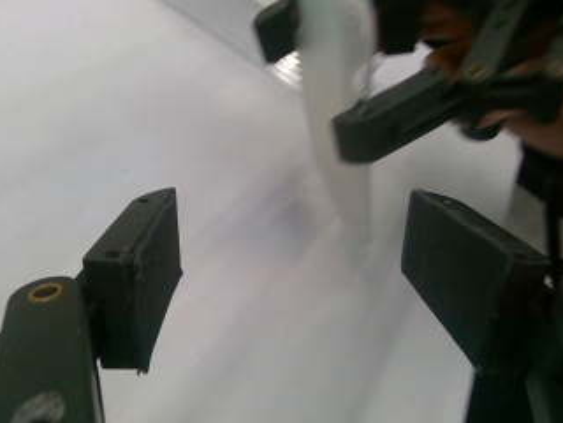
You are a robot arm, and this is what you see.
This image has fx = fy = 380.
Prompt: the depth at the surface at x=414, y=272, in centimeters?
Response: Approximately 11.0 cm

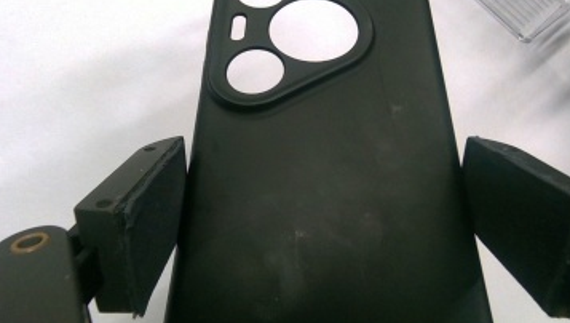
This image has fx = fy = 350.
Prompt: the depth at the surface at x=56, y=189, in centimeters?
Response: Approximately 16.3 cm

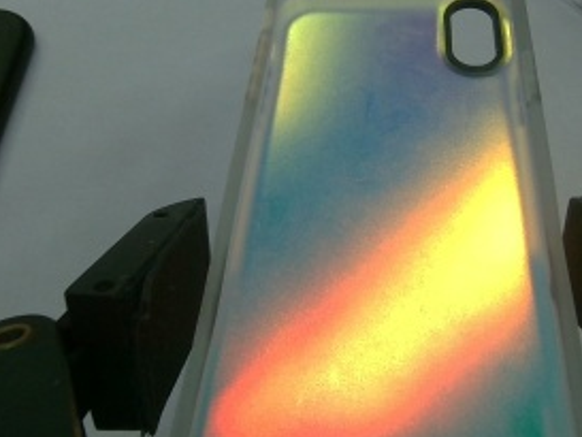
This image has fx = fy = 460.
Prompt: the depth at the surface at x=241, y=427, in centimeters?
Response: Approximately 7.6 cm

